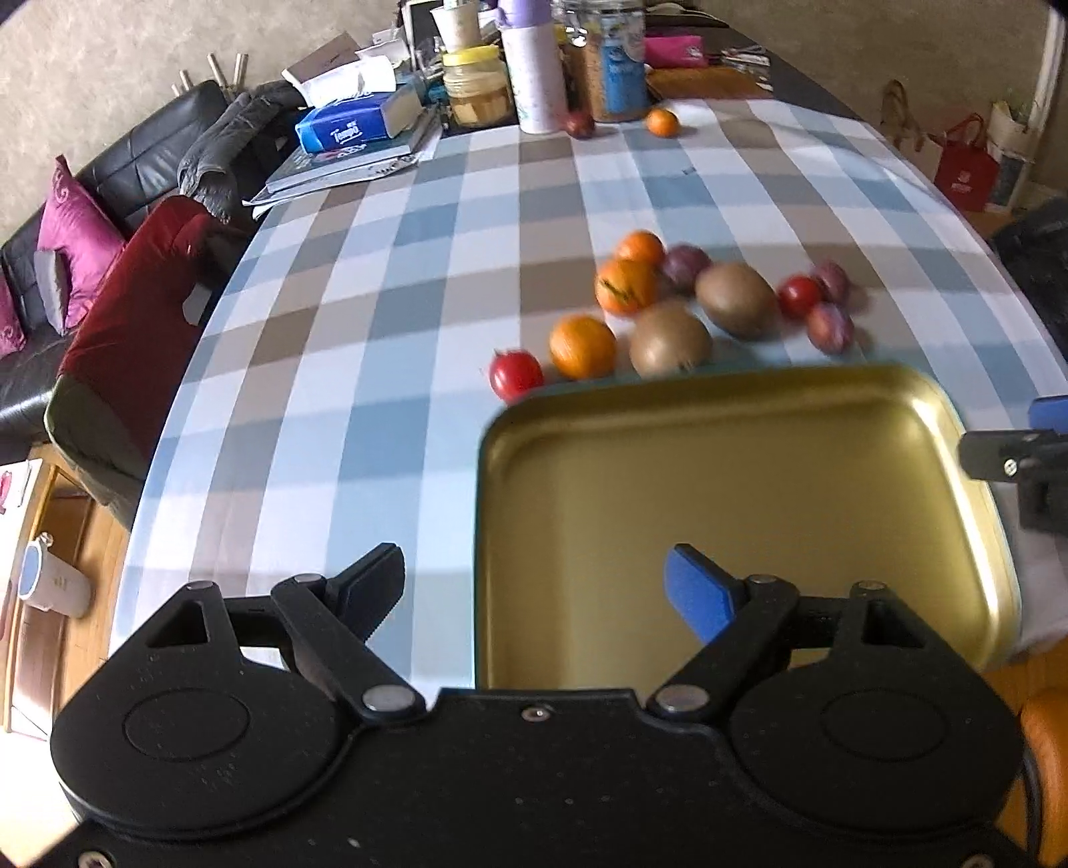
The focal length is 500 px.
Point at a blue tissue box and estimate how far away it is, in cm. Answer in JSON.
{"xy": [350, 121], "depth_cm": 55.4}
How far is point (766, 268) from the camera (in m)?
0.37
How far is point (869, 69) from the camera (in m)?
1.18
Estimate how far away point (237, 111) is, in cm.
73.1
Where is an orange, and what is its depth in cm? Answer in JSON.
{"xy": [580, 342], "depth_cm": 30.7}
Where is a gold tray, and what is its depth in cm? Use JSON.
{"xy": [825, 480], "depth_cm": 26.7}
